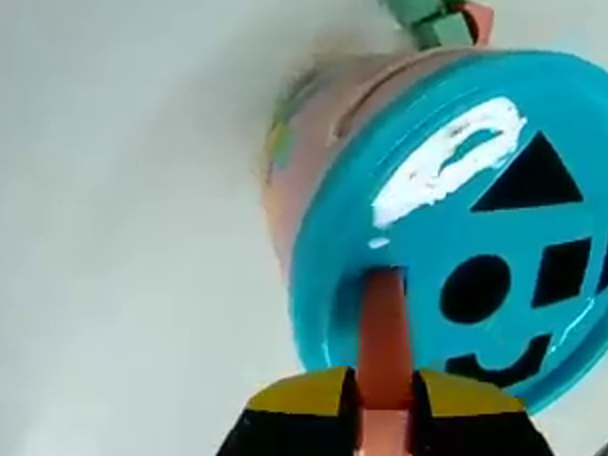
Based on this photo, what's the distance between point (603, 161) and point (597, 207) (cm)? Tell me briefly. roughly 2.3 cm
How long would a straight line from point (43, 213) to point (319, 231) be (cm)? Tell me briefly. Somewhere around 28.5 cm.
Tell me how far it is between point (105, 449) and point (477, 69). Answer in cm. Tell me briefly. Roughly 52.7 cm.
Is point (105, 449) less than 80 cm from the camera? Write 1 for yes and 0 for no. 1
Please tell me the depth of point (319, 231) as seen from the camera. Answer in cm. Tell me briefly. Maybe 14.1 cm.
